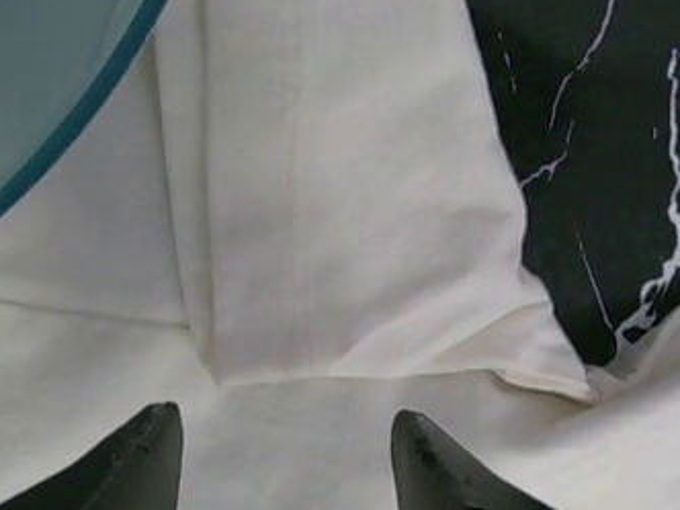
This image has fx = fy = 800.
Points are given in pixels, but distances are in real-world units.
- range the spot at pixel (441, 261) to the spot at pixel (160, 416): 7.5cm
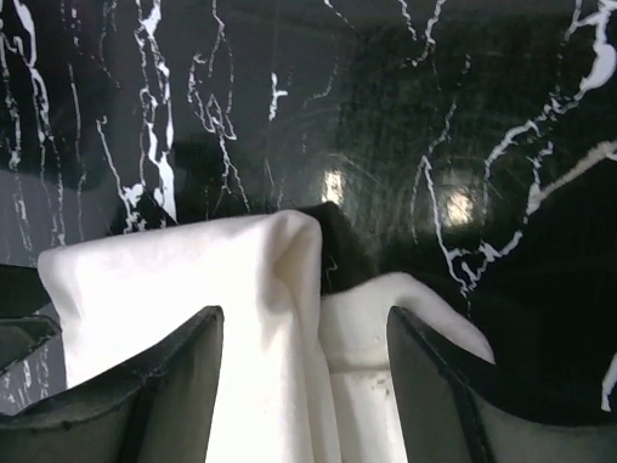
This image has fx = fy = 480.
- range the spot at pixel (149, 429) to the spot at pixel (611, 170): 11.2cm
